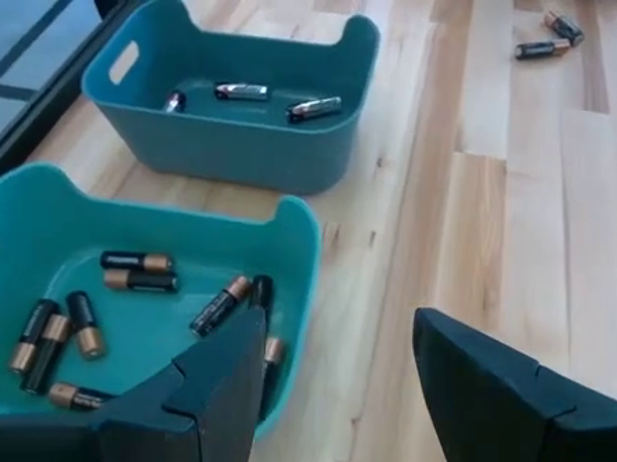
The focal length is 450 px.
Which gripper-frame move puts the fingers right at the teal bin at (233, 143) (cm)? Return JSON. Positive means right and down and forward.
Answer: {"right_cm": -5.9, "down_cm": -2.1, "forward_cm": 22.4}
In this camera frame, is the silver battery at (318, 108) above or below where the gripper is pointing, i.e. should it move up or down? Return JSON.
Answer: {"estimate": "up"}
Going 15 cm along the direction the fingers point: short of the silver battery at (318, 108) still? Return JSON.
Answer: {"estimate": true}
